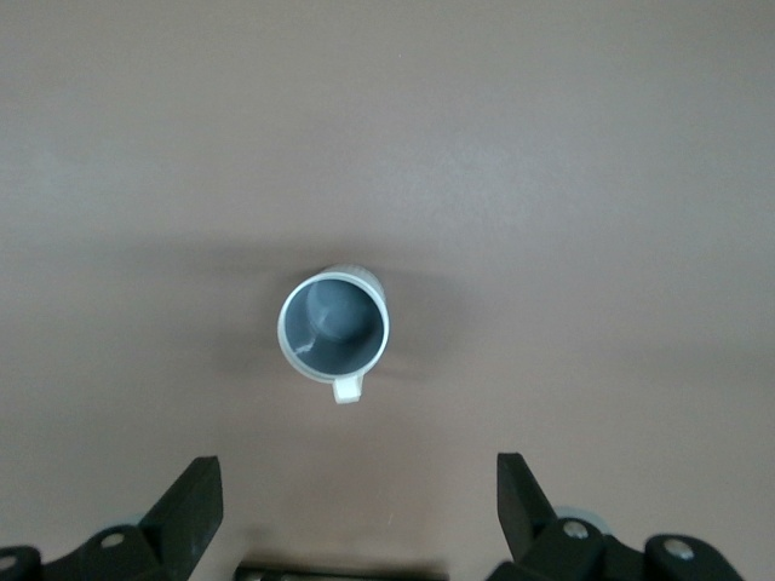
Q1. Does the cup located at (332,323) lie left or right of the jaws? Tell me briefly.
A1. Left, no doubt.

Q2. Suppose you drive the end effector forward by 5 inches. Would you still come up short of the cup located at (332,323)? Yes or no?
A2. yes

